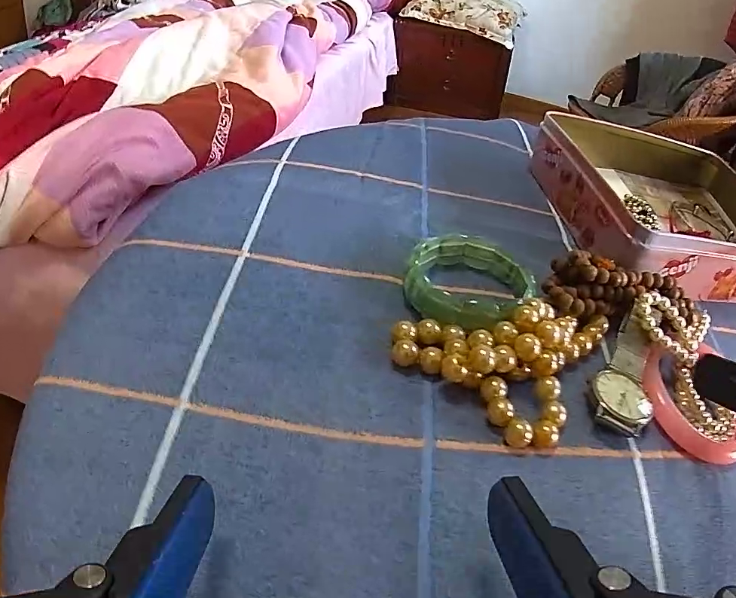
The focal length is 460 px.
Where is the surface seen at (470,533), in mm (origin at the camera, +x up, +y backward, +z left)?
(-76, -136, -35)

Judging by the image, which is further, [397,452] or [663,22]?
[663,22]

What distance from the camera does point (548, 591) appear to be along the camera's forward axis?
2.80 inches

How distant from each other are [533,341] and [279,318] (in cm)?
10.6

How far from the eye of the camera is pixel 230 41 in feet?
2.428

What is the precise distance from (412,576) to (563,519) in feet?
0.196

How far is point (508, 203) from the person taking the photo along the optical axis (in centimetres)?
29.4

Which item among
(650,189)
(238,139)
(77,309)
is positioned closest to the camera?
(77,309)

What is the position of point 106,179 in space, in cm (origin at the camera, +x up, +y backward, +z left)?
(13.9, -43.8, 28.1)

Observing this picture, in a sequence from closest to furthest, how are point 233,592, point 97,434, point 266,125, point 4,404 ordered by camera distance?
point 233,592 → point 97,434 → point 266,125 → point 4,404

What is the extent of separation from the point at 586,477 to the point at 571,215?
181 mm

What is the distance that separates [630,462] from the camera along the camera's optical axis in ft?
0.527

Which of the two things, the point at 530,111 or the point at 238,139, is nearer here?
the point at 238,139

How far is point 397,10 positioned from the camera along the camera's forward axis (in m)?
1.854

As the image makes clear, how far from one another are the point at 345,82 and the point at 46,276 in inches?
38.73

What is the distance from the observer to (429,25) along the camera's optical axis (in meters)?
1.809

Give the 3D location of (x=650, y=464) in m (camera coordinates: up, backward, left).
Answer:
(-0.065, -0.160, -0.120)

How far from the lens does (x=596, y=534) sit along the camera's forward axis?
13.7 centimetres

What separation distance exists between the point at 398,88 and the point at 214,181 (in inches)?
79.59

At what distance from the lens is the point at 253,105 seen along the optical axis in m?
0.616

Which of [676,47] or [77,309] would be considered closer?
[77,309]

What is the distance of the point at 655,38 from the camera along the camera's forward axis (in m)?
1.827

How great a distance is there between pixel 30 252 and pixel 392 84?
1.912m
